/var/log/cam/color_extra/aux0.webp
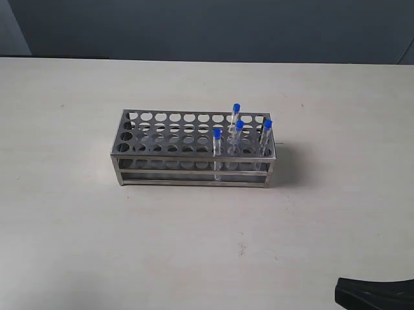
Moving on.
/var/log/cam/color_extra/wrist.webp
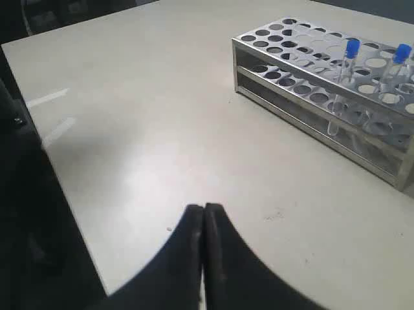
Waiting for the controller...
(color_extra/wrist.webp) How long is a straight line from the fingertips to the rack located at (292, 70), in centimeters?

About 30.1 cm.

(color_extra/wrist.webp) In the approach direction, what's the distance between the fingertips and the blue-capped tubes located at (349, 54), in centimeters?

About 23.4 cm.

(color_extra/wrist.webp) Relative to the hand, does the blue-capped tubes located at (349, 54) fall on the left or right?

Right.

